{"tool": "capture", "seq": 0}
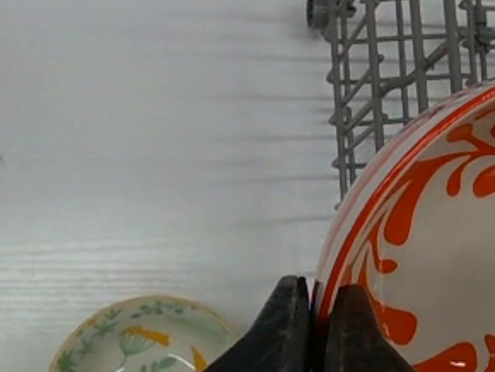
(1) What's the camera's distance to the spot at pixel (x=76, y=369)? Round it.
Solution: 41 centimeters.
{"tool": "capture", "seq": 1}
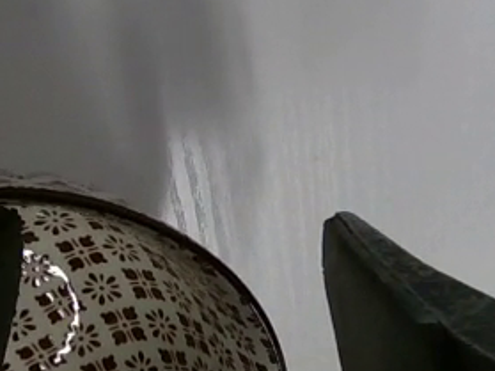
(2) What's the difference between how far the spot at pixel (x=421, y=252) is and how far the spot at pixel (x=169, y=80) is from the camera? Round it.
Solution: 5 centimeters.
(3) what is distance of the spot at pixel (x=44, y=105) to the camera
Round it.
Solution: 16 centimeters.
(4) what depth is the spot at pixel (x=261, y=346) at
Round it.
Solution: 14 centimeters.
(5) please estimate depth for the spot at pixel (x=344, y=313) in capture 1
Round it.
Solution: 14 centimeters.
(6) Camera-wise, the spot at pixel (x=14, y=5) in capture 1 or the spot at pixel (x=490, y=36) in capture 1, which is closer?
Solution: The spot at pixel (x=14, y=5) in capture 1.
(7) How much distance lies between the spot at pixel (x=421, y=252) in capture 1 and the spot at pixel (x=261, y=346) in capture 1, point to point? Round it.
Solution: 9 centimeters.
